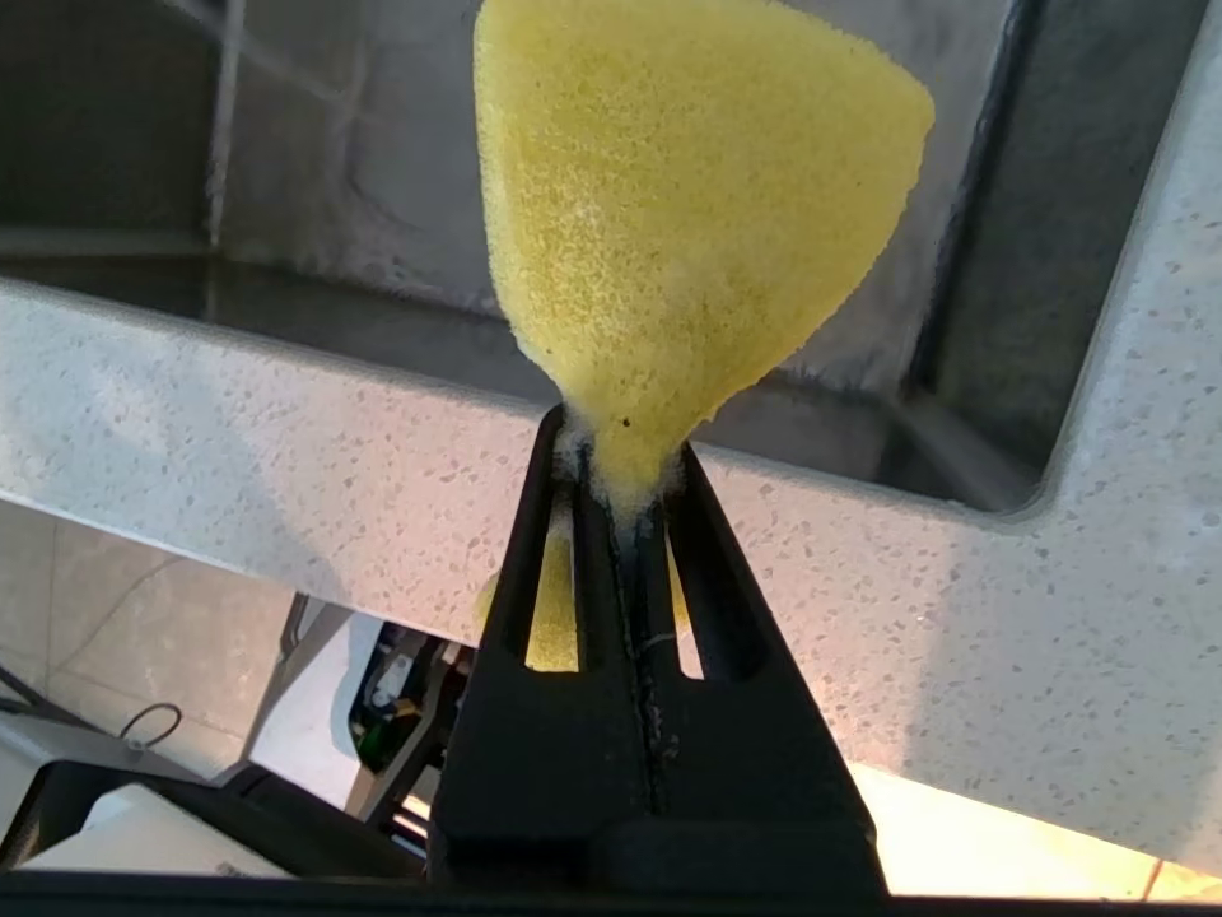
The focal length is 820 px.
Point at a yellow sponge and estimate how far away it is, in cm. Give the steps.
Location: (700, 129)
Endpoints: (490, 256), (876, 256)
Apparent size = 876 - 490 = 386 px
True size ≈ 4.7 cm
Depth = focal length · true size / apparent size = 820 · 4.7 / 386 = 10.0 cm
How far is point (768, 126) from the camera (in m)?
0.094
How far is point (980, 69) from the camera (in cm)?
43.1
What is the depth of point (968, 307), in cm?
40.3
